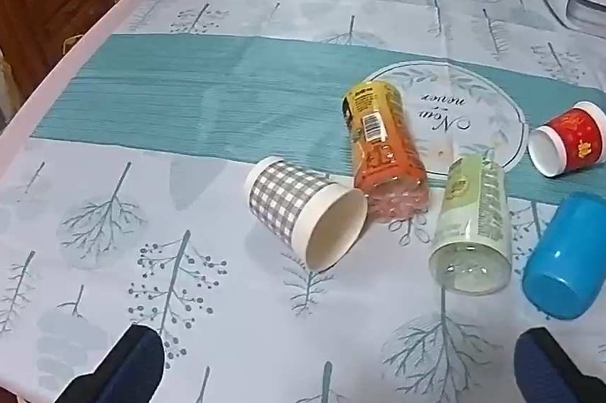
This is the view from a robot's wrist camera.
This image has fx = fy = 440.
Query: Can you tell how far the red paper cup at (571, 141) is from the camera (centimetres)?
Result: Roughly 40.8 cm
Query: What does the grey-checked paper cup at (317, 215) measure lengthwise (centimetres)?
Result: Roughly 10.5 cm
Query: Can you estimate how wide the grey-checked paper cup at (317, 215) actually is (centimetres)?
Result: Roughly 6.0 cm
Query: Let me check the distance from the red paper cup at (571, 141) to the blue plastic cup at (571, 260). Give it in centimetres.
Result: Roughly 15.1 cm
